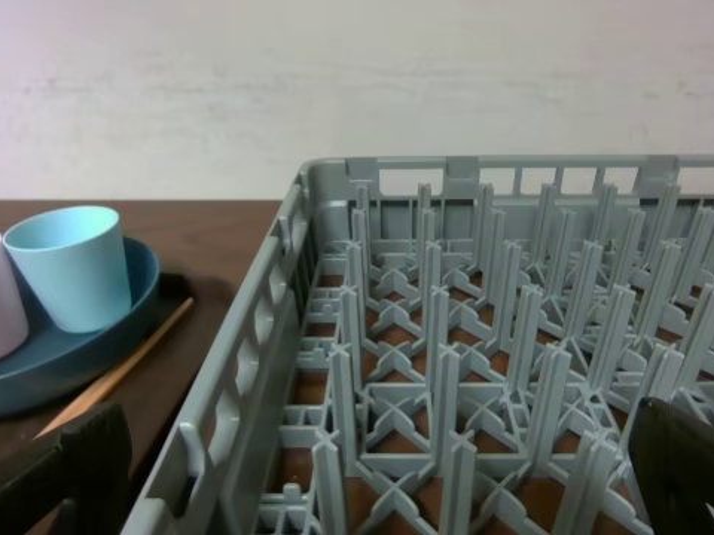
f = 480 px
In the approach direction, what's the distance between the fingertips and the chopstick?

18.5 cm.

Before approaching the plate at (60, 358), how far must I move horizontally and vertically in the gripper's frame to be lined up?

Left: 20.7 cm, down: 10.9 cm.

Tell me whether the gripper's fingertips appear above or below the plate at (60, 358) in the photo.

Below.

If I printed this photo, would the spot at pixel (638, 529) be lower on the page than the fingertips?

Yes.

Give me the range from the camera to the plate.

30.3 cm.

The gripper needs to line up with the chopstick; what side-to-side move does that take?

Left: 19.8 cm.

